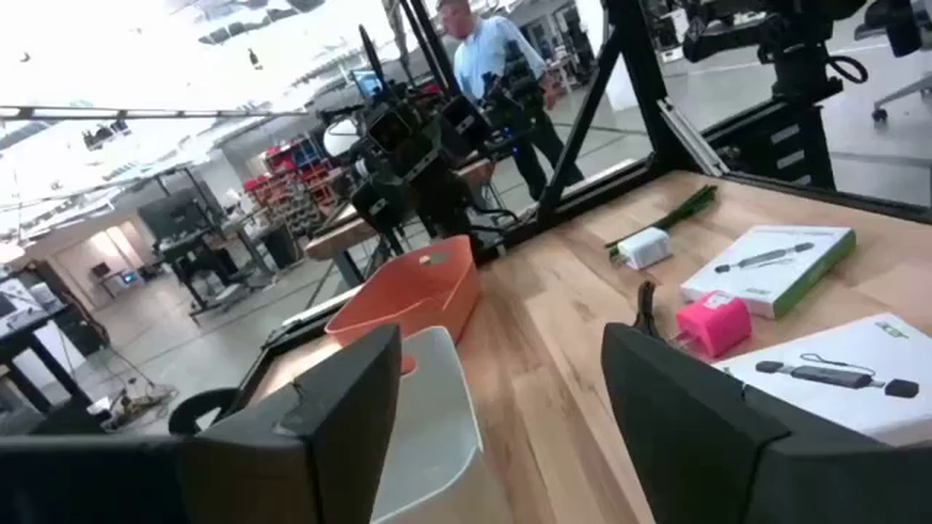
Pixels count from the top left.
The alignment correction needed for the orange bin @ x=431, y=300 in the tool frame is 52 millimetres left and 152 millimetres down.
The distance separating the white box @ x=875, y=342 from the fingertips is 293 millimetres.
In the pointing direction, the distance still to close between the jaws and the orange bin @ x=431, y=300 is 366 millimetres.
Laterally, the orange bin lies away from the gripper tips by 52 millimetres left.
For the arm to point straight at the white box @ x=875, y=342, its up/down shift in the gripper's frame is 84 millimetres down.
